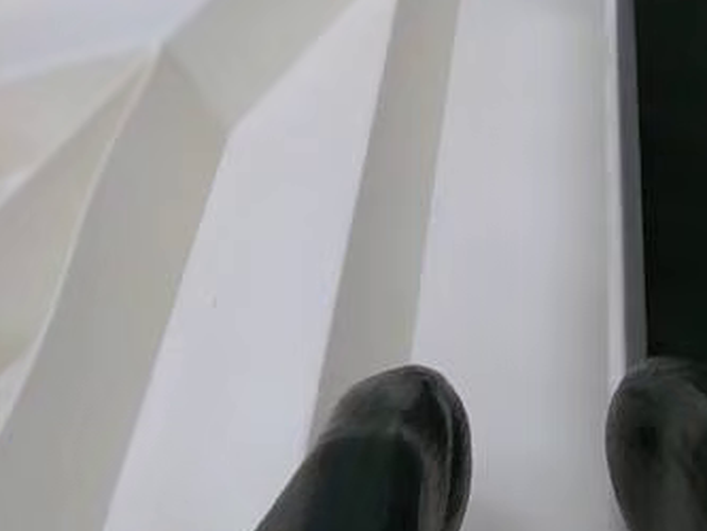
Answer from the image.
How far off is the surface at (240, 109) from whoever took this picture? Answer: ~227 mm
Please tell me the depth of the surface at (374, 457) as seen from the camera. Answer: ~74 mm
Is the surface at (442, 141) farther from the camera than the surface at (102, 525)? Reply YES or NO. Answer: YES
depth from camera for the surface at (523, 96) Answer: ~192 mm
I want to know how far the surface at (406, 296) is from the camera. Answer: ~167 mm
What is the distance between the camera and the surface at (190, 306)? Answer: ~193 mm
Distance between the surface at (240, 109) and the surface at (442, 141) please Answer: ~59 mm
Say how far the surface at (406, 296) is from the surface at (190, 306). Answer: ~52 mm
